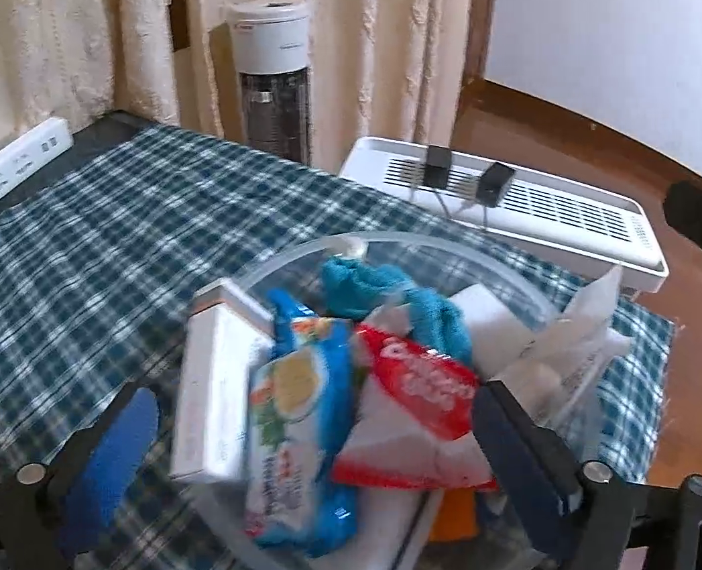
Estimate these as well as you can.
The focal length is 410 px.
Question: What's the distance to the white box at (214,401) from the camera position in meters? Return JSON.
Answer: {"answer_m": 0.160}

Question: Out of the white power strip at (8,180) and the white heater at (515,214), which is closer in? Return JSON.
Answer: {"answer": "white power strip"}

Question: Report the depth value at the tower fan at (274,80). In meters, please. Return JSON.
Answer: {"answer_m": 0.557}

Question: Estimate the camera's range to the blue snack packet at (292,440). In meters, please. Return JSON.
Answer: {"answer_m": 0.148}

Question: What's the depth of the blue checked tablecloth at (11,334) in this frame in meters? Return JSON.
Answer: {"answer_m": 0.236}

